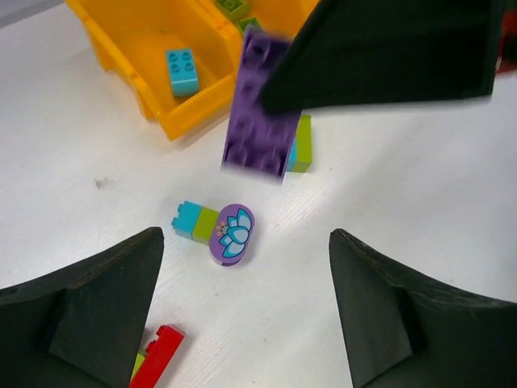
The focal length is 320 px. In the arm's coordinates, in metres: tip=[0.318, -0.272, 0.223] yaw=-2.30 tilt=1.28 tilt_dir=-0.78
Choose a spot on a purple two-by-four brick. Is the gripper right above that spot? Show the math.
Purple two-by-four brick: pixel (259, 137)
Going straight down, the gripper lands at: (221, 287)
Error right in the picture ≈ 0.002 m
Error up in the picture ≈ 0.034 m
Picture right, in the arm's axes = (cos(yaw), sin(yaw)) = (cos(-2.30), sin(-2.30)) = (-0.666, -0.746)
Picture up, in the arm's axes = (-sin(yaw), cos(yaw)) = (0.746, -0.666)
Move = error right × picture right + error up × picture up = 0.002 × (-0.666, -0.746) + 0.034 × (0.746, -0.666) = (0.024, -0.024) m
Goal = tip + move = (0.318, -0.272) + (0.024, -0.024) = (0.342, -0.296) m
Distance to move = √(0.024² + (-0.024)²) = 0.034 m
Lined up (within 0.02 m)? 0.034 ≥ 0.02, so no
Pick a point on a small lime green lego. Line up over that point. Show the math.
Small lime green lego: pixel (207, 218)
Going straight down, the gripper lands at: (221, 287)
Error right in the picture ≈ -0.020 m
Error up in the picture ≈ 0.064 m
Picture right, in the arm's axes = (cos(yaw), sin(yaw)) = (cos(-2.30), sin(-2.30)) = (-0.666, -0.746)
Picture up, in the arm's axes = (-sin(yaw), cos(yaw)) = (0.746, -0.666)
Move = error right × picture right + error up × picture up = -0.020 × (-0.666, -0.746) + 0.064 × (0.746, -0.666) = (0.061, -0.028) m
Goal = tip + move = (0.318, -0.272) + (0.061, -0.028) = (0.379, -0.300) m
Distance to move = √(0.061² + (-0.028)²) = 0.067 m
Lined up to begin with (within 0.02 m)? 0.067 ≥ 0.02, so no
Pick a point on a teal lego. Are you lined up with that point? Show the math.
Teal lego: pixel (182, 70)
Going straight down, the gripper lands at: (221, 287)
Error right in the picture ≈ -0.060 m
Error up in the picture ≈ 0.237 m
Picture right, in the arm's axes = (cos(yaw), sin(yaw)) = (cos(-2.30), sin(-2.30)) = (-0.666, -0.746)
Picture up, in the arm's axes = (-sin(yaw), cos(yaw)) = (0.746, -0.666)
Move = error right × picture right + error up × picture up = -0.060 × (-0.666, -0.746) + 0.237 × (0.746, -0.666) = (0.217, -0.113) m
Goal = tip + move = (0.318, -0.272) + (0.217, -0.113) = (0.535, -0.385) m
Distance to move = √(0.217² + (-0.113)²) = 0.245 m
Lined up (within 0.02 m)? 0.245 ≥ 0.02, so no
